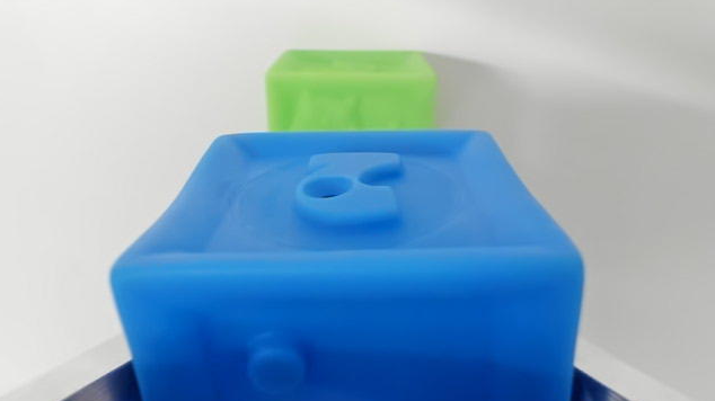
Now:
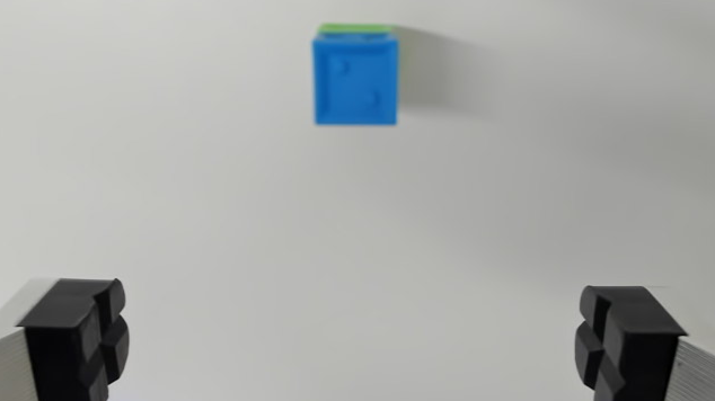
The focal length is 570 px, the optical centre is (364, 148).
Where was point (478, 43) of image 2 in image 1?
[598, 86]
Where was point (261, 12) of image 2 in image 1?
[163, 29]
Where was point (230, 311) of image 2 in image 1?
out of view
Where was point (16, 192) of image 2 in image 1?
out of view
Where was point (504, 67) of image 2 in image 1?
[647, 131]
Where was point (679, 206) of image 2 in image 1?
out of view
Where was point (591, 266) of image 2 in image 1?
out of view
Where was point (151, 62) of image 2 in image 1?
out of view
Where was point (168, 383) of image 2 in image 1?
out of view
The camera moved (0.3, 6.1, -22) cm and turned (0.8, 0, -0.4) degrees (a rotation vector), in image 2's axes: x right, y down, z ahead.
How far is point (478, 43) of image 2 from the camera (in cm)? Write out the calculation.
Match in image 1: (598, 86)
Lens distortion: small
Without the rotation = (598, 86) rotated by (-0.8, 0, 0.4) degrees = (598, 96)
Parallax in x = 598 - 478 = 120 px
Pixels from centre = 598 - 364 = 234 px
Depth = (focal length * move right - pixels from centre * move ahead) / parallax = (570 * 0.3 - 234 * (-22)) / 120 = (171 - (-5148)) / 120 = 5319 / 120 = 44.3 cm
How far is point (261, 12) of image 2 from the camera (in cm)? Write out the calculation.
Match in image 1: (163, 29)
Lens distortion: small
Without the rotation = (163, 29) rotated by (-0.8, 0, 0.4) degrees = (164, 36)
Parallax in x = 164 - 261 = -97 px
Pixels from centre = 164 - 364 = -200 px
Depth = (focal length * move right - pixels from centre * move ahead) / parallax = (570 * 0.3 - (-200) * (-22)) / (-97) = (171 - 4400) / (-97) = -4229 / (-97) = 43.6 cm
